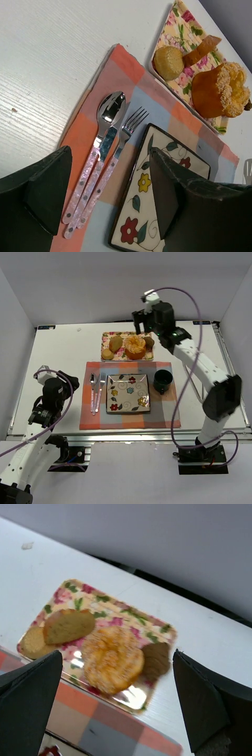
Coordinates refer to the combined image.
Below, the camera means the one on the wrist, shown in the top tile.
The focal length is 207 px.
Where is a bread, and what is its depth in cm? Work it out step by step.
Pixel: (218, 90)
Edges: (192, 99), (244, 85)
Size in pixels = √((244 - 192)² + (99 - 85)²) = 54 px
True size ≈ 11.9 cm
Depth = focal length × true size / size in pixels = 207 × 11.9 / 54 = 45.6 cm
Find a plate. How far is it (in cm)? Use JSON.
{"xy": [137, 201], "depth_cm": 34.8}
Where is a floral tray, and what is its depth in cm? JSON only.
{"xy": [180, 27], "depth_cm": 48.0}
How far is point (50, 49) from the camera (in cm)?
29.5
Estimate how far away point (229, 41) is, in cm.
65.7
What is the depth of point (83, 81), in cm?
32.0
